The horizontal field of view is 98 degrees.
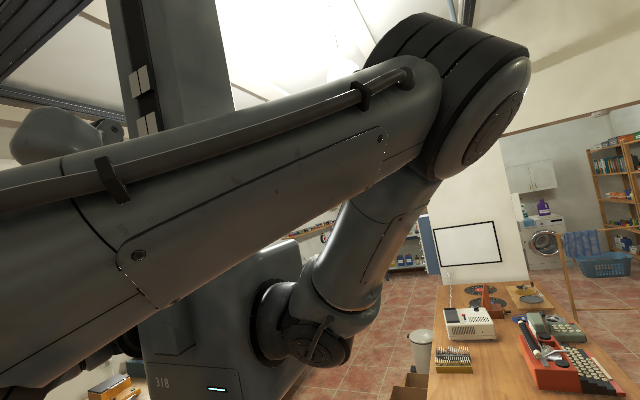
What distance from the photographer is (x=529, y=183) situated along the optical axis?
492.2cm

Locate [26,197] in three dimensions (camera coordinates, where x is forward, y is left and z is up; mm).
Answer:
(72, 76, 1)

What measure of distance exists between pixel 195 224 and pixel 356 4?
1.91m

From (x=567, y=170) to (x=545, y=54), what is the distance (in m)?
3.67

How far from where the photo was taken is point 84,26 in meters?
1.10

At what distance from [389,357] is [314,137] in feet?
11.30

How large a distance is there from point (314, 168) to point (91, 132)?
0.40 m

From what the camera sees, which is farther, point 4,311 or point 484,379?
point 484,379

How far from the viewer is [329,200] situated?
5.79 inches

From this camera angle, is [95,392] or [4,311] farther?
[95,392]

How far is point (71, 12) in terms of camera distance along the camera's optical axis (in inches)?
31.68

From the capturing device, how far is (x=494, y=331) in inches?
63.29

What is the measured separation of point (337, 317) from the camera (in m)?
0.33

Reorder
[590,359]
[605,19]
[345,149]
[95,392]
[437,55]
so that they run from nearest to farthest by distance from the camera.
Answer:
[345,149], [437,55], [590,359], [95,392], [605,19]

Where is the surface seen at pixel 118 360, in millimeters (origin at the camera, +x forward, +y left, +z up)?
(1857, 1343, -1070)

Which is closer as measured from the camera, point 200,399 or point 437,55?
point 437,55

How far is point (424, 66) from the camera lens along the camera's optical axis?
163 mm

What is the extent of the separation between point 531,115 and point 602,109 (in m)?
0.46

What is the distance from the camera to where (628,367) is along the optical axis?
2218 millimetres

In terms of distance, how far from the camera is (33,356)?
86 millimetres

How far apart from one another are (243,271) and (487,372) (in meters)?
1.52

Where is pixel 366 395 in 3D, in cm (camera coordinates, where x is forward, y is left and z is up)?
(248.8, -41.5, -174.7)

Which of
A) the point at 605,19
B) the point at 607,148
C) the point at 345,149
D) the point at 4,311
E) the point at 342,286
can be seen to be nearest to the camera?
the point at 4,311
